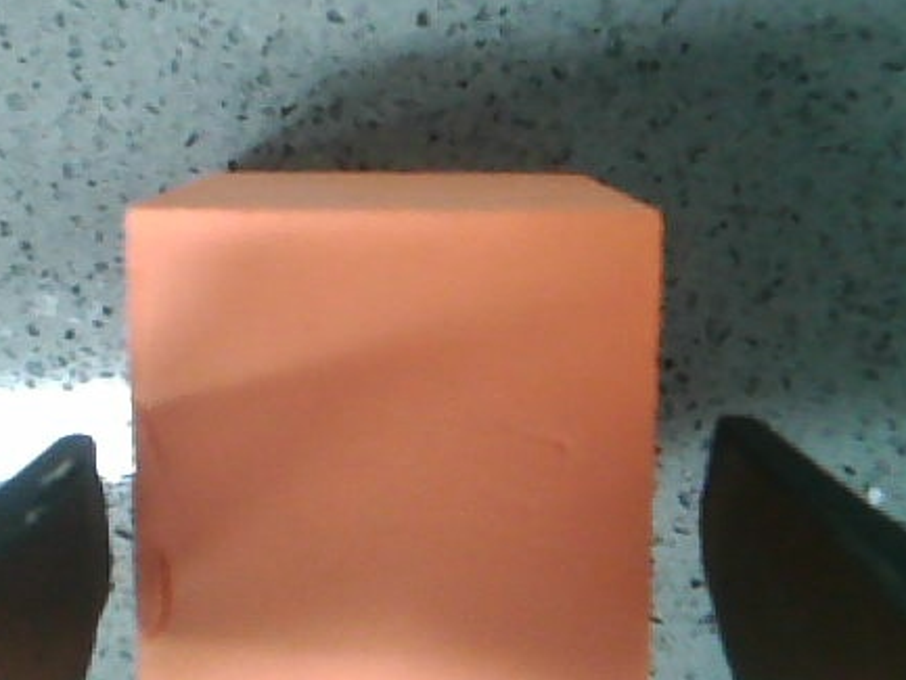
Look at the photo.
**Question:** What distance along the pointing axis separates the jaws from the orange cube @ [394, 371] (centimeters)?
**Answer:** 0.6 centimeters.

